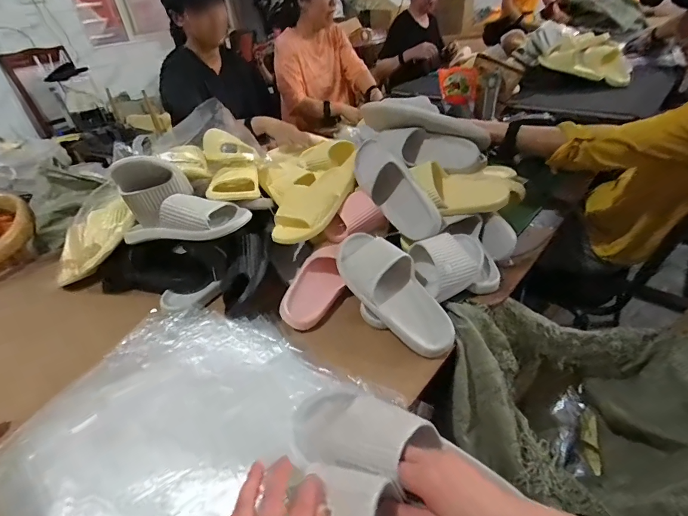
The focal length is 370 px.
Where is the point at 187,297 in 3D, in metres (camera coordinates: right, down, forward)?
(-0.308, 0.079, 0.738)

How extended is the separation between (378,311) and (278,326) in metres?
0.17

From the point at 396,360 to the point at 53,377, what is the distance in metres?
0.55

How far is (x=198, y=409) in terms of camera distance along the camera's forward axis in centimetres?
52.3

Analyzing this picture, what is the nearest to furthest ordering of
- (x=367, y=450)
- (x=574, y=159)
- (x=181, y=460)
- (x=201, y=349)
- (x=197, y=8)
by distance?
(x=367, y=450), (x=181, y=460), (x=201, y=349), (x=574, y=159), (x=197, y=8)

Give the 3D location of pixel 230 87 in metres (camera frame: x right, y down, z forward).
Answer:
(-0.442, -0.661, 1.446)

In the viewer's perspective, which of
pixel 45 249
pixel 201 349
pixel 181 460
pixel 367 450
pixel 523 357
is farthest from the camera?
pixel 45 249

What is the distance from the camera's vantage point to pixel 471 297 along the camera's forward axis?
0.69 m

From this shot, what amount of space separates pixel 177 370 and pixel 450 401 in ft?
1.45

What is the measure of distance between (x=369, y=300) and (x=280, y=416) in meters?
0.23

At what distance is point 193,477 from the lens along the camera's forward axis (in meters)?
0.44

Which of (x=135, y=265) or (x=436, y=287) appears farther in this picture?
(x=135, y=265)

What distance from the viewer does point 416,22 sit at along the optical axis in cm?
235.6

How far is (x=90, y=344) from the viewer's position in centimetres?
66.9

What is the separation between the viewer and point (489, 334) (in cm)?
67.0

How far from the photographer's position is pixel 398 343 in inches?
23.84

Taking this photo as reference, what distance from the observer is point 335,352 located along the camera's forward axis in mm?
608

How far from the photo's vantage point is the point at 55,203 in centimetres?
101.2

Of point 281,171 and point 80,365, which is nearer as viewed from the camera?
point 80,365

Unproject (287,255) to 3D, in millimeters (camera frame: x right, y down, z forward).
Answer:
(-129, -5, 855)

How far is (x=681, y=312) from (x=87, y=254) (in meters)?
2.25

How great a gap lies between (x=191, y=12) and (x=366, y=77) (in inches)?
31.89

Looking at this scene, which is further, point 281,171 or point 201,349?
point 281,171
